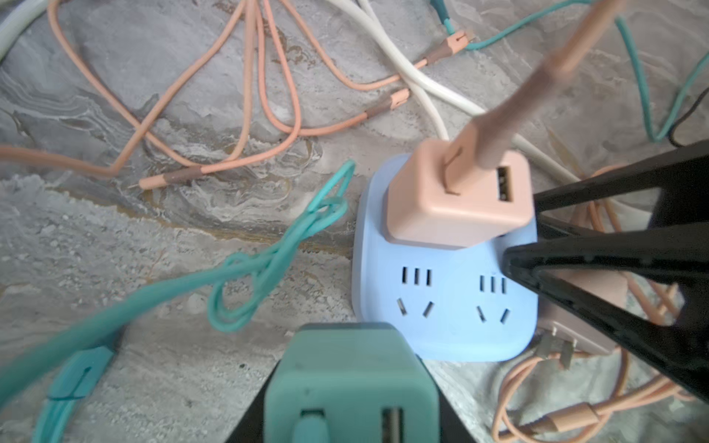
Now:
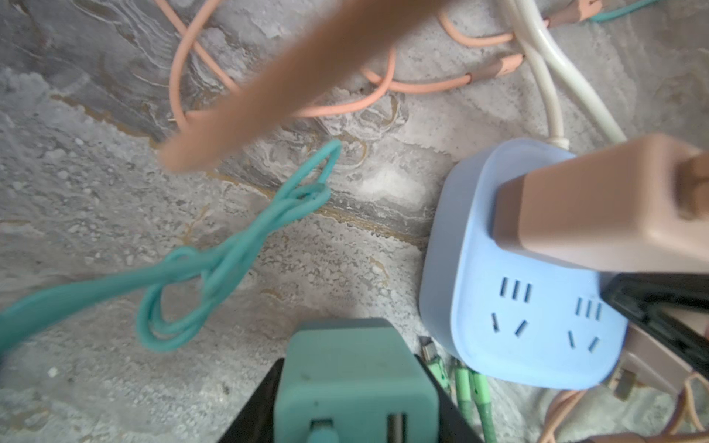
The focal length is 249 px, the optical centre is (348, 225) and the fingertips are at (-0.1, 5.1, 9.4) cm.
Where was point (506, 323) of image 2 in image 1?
[413, 306]
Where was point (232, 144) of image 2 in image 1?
[180, 199]
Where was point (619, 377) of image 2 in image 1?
[561, 349]
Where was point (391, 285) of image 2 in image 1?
[326, 292]
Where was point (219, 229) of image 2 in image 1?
[174, 266]
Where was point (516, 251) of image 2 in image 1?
[403, 242]
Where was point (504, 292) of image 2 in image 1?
[406, 279]
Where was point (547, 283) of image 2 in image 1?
[446, 266]
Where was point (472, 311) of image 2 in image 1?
[380, 299]
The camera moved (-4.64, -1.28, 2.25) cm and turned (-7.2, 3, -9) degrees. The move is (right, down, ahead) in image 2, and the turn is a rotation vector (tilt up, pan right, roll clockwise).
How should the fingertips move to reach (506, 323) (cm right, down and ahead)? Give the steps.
Match in image 1: (413, 306)
Lens distortion: small
Corrected for the turn = (413, 306) rotated by (7.2, -3, 9) degrees = (387, 280)
Parallax in x = 387 - 506 = -119 px
Pixels from centre = 387 - 348 = 39 px
Depth = (focal length · move right - pixels from centre · move ahead) / parallax = (249 · (-4.64) - 39 · 2.25) / (-119) = (-1155.36 - 87.75) / (-119) = -1243.11 / (-119) = 10.4 cm
Right of the camera ≈ 6.6 cm
Down from the camera ≈ 3.9 cm
From the fingertips = (right, down, depth) - fingertips = (6.6, 3.9, 10.4) - (-0.1, 5.1, 9.4) = (6.7, -1.2, 1.0) cm
Would the fingertips close on that exact spot? no
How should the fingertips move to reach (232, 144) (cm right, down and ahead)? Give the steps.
Match in image 1: (180, 199)
Lens distortion: small
Corrected for the turn = (180, 199) rotated by (7.2, -3, 9) degrees = (164, 136)
Parallax in x = 164 - 232 = -68 px
Pixels from centre = 164 - 348 = -184 px
Depth = (focal length · move right - pixels from centre · move ahead) / parallax = (249 · (-4.64) - (-184) · 2.25) / (-68) = (-1155.36 - (-414)) / (-68) = -741.36 / (-68) = 10.9 cm
Right of the camera ≈ -5.1 cm
Down from the camera ≈ -3.4 cm
From the fingertips = (right, down, depth) - fingertips = (-5.1, -3.4, 10.9) - (-0.1, 5.1, 9.4) = (-5.0, -8.5, 1.5) cm
Would the fingertips close on that exact spot? no
